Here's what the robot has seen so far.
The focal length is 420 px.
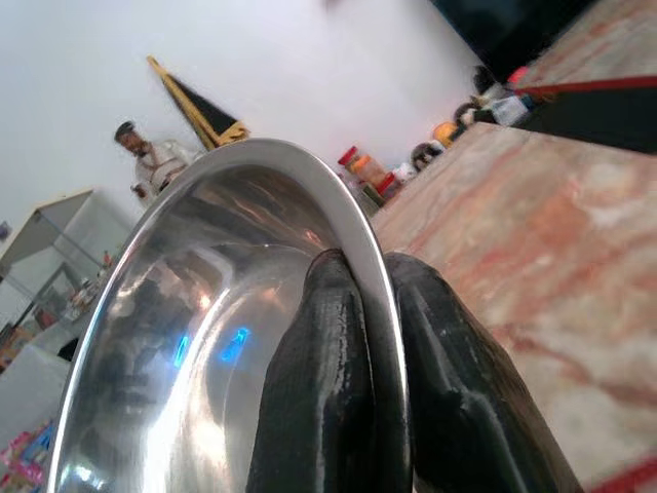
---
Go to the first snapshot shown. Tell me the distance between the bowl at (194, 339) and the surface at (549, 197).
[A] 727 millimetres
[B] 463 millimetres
B
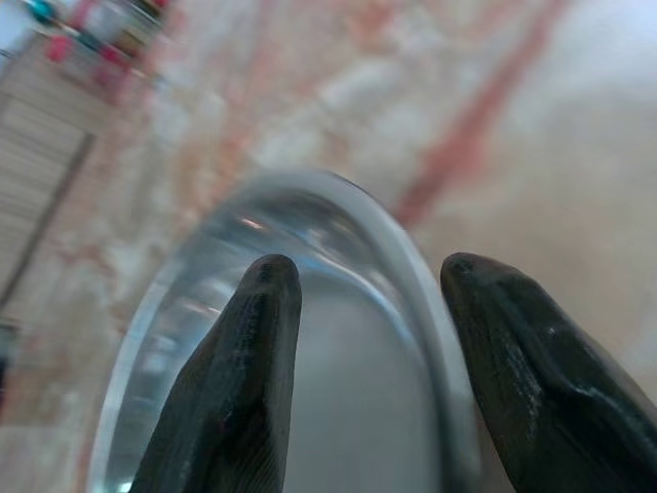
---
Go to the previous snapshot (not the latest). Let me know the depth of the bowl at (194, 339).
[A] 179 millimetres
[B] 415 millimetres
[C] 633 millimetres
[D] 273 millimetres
A
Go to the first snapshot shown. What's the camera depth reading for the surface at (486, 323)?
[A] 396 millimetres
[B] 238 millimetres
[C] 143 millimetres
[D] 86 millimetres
A
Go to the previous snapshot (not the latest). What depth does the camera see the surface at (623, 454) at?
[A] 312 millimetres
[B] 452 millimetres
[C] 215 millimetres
C
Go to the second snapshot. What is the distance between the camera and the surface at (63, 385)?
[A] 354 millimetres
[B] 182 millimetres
A
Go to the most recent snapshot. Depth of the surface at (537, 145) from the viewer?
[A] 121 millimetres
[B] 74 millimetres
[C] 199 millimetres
A
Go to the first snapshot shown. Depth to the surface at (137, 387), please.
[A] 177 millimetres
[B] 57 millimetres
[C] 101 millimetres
A
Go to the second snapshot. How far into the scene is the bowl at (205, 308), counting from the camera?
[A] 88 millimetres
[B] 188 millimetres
B
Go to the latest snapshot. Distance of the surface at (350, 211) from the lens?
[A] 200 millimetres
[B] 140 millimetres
B
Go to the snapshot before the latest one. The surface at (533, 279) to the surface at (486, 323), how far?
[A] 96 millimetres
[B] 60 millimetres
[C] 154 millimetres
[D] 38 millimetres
B
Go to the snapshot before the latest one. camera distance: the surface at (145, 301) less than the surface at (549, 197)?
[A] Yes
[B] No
A
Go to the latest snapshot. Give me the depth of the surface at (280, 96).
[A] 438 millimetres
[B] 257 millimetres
B
